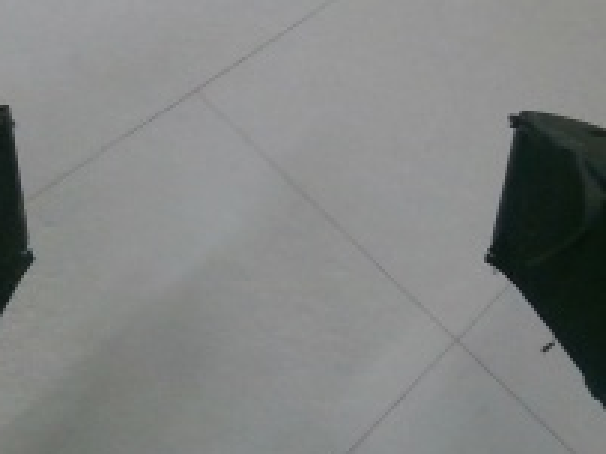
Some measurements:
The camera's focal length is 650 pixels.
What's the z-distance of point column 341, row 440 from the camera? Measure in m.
Roughly 0.141 m
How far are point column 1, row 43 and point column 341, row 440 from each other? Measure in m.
Roughly 0.136 m
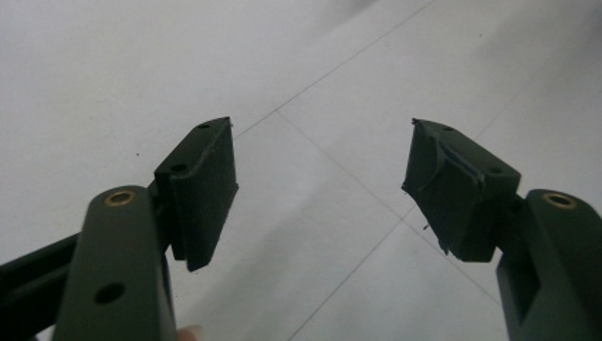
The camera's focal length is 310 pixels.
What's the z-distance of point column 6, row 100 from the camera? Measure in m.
Roughly 0.181 m
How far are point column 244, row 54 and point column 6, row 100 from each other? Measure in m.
Roughly 0.143 m
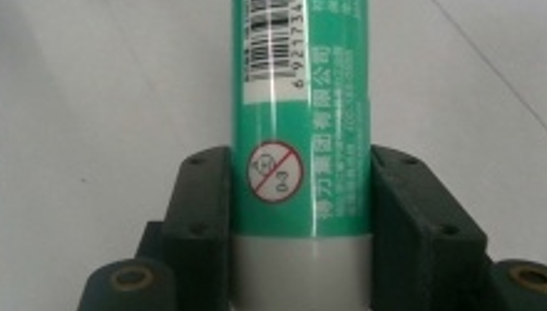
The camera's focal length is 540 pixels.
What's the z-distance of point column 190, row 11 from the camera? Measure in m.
Roughly 0.190 m
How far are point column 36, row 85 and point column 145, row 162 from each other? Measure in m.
Roughly 0.056 m
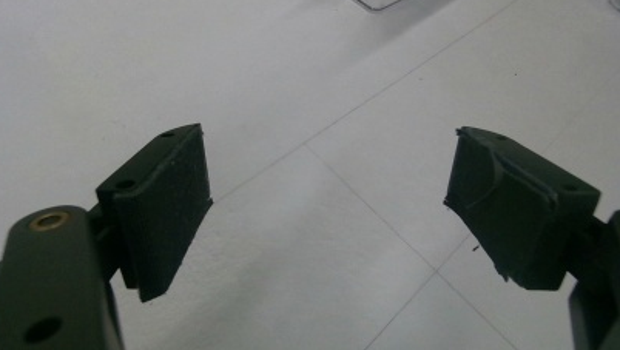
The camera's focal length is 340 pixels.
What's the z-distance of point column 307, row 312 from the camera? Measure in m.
Roughly 0.140 m
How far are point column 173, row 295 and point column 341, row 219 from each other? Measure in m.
Roughly 0.082 m
